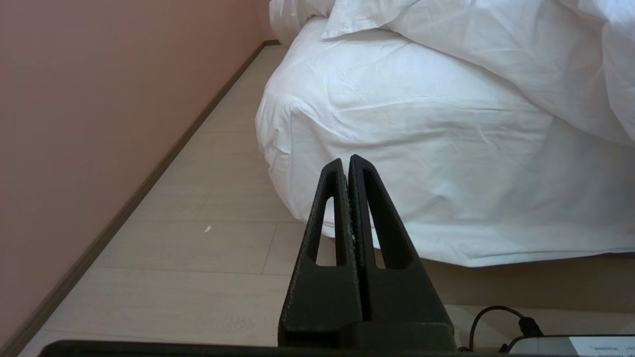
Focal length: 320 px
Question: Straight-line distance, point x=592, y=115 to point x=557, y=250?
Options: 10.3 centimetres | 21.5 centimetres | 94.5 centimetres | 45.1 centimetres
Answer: 21.5 centimetres

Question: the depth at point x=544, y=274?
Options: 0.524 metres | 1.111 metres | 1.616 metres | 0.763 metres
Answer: 0.763 metres

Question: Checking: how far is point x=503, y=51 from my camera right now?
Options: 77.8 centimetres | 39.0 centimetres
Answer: 39.0 centimetres

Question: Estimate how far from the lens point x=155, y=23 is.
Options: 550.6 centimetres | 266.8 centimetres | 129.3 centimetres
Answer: 129.3 centimetres

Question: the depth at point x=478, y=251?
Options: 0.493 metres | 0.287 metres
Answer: 0.493 metres

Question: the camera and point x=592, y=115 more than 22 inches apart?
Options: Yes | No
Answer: No

